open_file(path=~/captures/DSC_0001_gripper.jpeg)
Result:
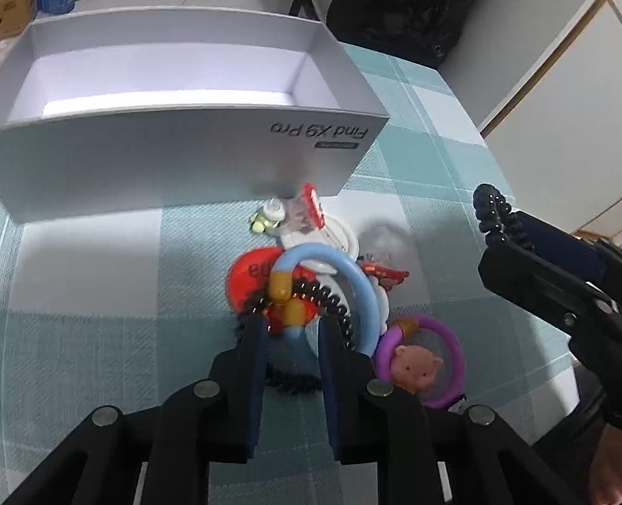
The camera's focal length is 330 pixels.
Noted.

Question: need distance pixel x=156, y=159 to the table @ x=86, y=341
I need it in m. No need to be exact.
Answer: 0.08 m

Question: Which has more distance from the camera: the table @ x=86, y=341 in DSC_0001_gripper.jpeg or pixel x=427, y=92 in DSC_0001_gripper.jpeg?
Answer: pixel x=427, y=92 in DSC_0001_gripper.jpeg

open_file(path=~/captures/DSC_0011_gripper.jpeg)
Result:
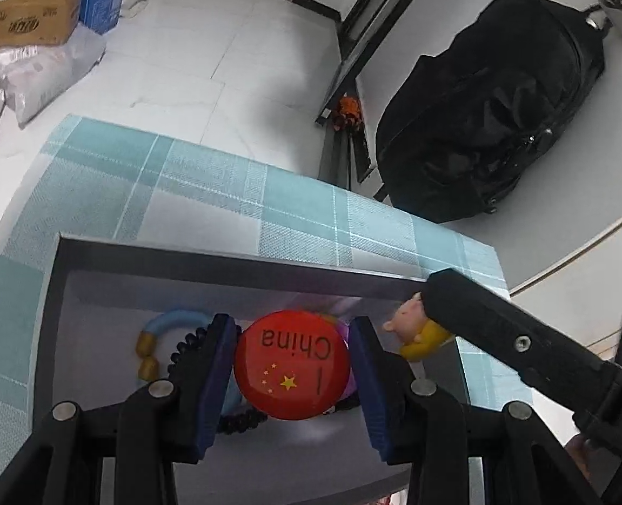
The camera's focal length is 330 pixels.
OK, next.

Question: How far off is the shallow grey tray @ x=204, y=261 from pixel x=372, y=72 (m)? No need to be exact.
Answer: 1.25 m

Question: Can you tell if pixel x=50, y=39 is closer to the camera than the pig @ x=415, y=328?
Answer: no

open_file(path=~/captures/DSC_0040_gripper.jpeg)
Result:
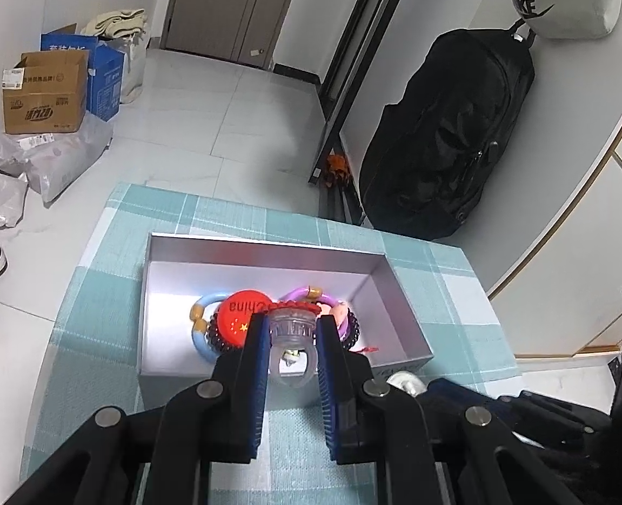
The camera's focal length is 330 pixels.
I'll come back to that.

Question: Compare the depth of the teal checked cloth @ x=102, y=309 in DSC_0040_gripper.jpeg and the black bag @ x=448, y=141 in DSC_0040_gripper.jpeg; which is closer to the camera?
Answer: the teal checked cloth

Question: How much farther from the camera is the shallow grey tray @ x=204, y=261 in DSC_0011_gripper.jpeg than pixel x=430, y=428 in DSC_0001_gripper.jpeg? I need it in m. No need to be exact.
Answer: 0.05 m

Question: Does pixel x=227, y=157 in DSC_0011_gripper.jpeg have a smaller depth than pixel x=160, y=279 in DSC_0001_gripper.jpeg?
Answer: no

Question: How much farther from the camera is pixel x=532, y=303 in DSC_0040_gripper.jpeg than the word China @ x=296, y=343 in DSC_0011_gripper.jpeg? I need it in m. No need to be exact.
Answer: 0.48 m

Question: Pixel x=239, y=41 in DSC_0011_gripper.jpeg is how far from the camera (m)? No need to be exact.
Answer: 1.18 m

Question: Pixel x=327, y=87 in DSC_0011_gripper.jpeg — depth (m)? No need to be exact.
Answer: 1.29 m

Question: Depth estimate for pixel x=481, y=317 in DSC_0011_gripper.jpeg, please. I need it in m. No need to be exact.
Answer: 0.10 m

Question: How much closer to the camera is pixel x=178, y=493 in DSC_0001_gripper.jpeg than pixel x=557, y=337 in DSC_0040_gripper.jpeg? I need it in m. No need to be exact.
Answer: 0.70 m

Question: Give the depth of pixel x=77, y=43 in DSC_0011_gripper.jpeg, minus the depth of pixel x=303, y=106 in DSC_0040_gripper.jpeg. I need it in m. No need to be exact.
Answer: -1.25 m

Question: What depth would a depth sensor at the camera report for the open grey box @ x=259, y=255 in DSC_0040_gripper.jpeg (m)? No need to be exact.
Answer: 0.23 m

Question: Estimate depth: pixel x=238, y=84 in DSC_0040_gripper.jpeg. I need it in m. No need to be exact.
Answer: 1.81 m

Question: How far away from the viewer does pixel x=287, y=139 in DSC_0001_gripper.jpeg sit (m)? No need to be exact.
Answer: 0.14 m

